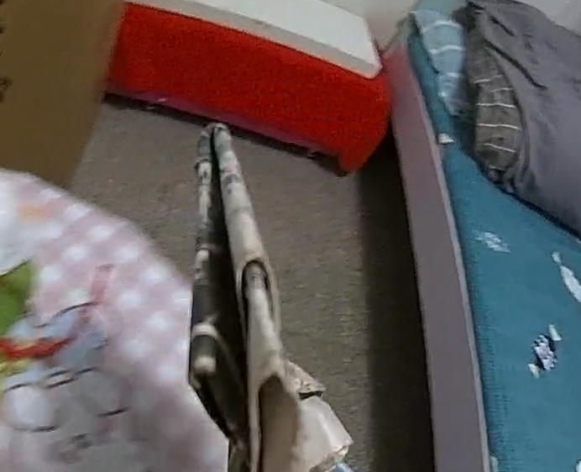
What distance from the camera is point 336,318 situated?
1.282 m

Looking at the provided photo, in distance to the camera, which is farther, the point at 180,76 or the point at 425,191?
the point at 180,76

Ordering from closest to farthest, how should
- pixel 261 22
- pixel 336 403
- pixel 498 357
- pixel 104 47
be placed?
pixel 498 357
pixel 104 47
pixel 336 403
pixel 261 22

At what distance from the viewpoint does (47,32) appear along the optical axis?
82.2cm

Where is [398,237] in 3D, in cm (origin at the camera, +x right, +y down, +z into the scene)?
(32.9, -0.3, 156.2)

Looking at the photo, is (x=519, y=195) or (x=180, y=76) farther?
(x=180, y=76)

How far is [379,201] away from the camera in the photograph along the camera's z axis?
63.79 inches

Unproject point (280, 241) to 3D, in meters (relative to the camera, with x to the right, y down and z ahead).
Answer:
(-0.027, 0.014, 1.359)

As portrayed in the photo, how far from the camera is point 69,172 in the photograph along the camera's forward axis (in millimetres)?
1142

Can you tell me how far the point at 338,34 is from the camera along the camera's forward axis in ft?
4.487

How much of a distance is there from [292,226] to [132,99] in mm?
609

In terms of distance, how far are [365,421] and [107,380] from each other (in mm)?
972

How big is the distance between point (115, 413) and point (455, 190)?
0.976 metres

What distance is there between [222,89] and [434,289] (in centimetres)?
75.4

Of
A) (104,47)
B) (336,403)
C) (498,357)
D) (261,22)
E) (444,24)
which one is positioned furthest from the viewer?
(444,24)

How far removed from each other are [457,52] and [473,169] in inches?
16.83

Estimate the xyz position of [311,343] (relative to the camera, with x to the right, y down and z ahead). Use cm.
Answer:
(5.0, 25.5, 120.9)

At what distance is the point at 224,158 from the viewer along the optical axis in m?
0.134

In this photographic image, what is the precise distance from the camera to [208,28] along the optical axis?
3.952 feet

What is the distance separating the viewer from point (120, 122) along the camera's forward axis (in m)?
1.379

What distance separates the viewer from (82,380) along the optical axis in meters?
0.268

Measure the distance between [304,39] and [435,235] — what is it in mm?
605

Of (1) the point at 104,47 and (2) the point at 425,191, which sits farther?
(2) the point at 425,191
